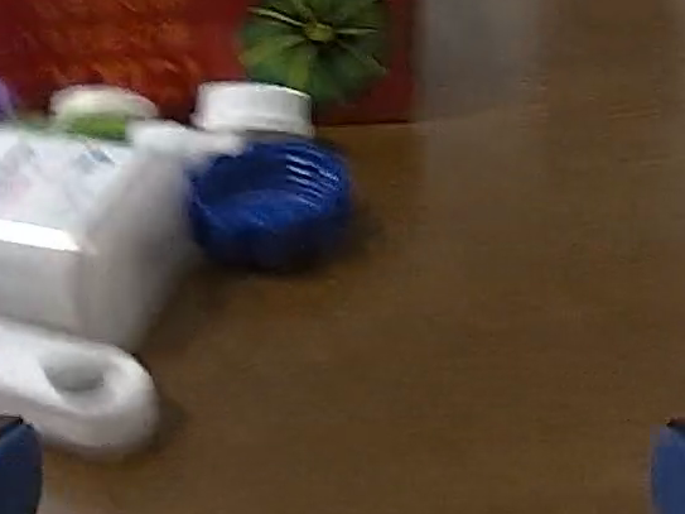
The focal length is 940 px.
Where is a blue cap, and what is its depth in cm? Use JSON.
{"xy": [273, 191], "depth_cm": 29.2}
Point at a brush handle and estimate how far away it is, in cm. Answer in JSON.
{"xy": [83, 393], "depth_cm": 22.4}
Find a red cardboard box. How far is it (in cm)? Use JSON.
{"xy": [96, 39], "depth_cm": 34.5}
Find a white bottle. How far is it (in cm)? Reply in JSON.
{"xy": [46, 229], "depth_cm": 24.1}
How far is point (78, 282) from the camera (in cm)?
24.0
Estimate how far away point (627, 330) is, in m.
0.26
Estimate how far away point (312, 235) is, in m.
0.28
